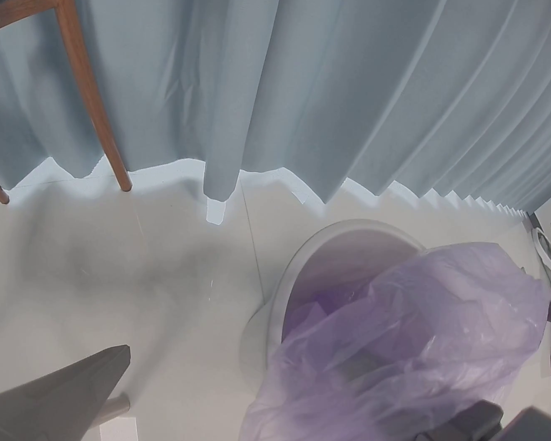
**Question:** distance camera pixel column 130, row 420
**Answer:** 19.5cm.

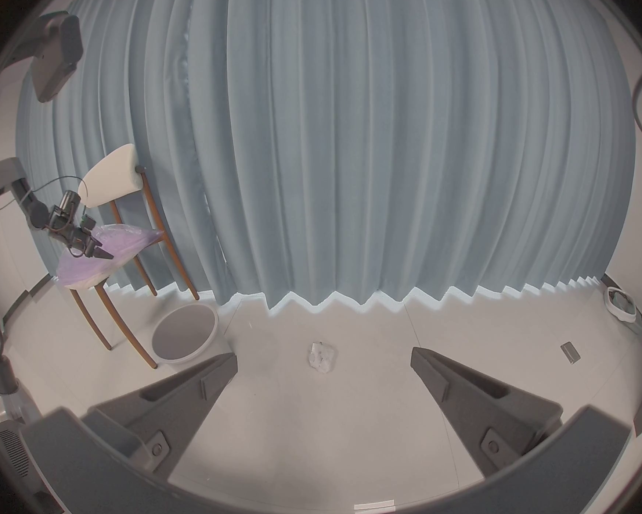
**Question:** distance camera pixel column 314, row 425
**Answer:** 42.7cm.

